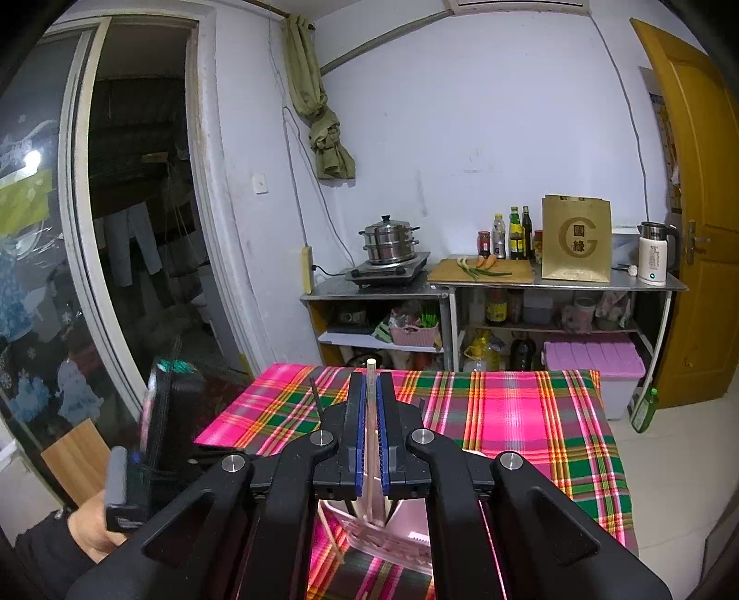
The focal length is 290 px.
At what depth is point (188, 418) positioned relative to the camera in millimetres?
115

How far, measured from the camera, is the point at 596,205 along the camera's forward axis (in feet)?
2.325

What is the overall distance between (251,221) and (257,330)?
495mm

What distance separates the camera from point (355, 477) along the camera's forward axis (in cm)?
6.7

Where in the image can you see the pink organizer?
(407, 522)

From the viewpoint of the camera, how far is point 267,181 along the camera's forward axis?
46.46 inches

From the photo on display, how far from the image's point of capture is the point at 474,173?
1.264 m

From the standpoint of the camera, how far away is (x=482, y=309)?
4.537ft

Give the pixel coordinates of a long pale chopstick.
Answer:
(370, 489)

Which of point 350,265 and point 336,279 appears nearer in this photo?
point 336,279

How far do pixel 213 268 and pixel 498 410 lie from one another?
4.265ft

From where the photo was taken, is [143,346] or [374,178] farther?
[143,346]

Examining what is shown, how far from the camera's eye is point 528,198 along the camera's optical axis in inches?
46.71

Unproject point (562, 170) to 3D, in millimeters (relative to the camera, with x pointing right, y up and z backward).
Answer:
(971, 694, -1041)

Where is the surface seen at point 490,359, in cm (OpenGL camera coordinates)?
(65.4, -26.4, -140.6)

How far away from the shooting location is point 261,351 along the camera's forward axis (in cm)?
127.5

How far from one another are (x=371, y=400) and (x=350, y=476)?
43mm

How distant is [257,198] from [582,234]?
134.0 centimetres

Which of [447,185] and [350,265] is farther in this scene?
[350,265]
